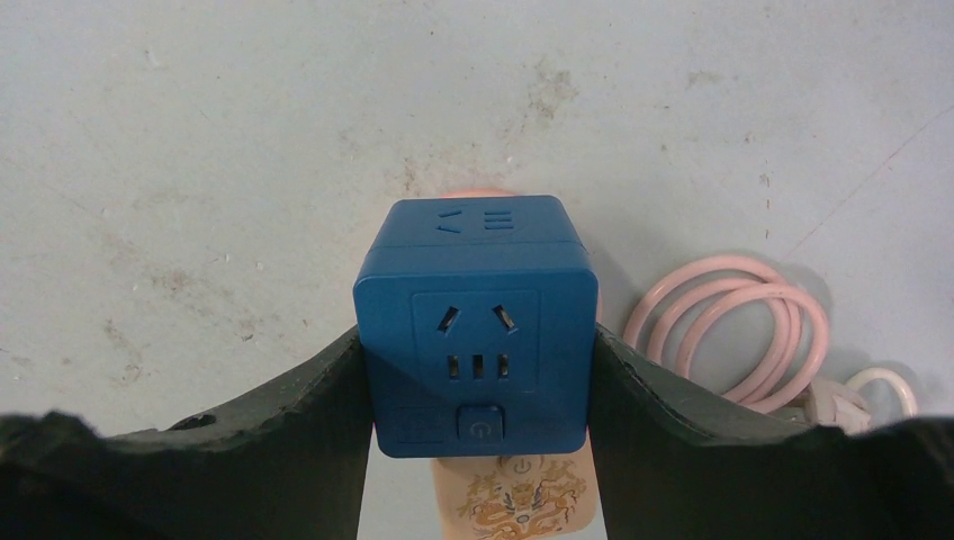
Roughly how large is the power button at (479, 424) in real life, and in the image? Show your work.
Real size: about 1.2 cm
Endpoints: (458, 424), (502, 424)
Apparent size = 502 - 458 = 44 px
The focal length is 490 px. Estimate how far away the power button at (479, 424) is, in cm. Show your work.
Depth = focal length * real size / apparent size = 490 * 1.2 / 44 = 13.4 cm
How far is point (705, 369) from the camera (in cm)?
26.5
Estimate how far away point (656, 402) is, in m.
0.083
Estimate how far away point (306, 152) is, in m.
0.192
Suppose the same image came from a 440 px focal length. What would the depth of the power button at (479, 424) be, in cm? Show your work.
Depth = focal length * real size / apparent size = 440 * 1.2 / 44 = 12.0 cm
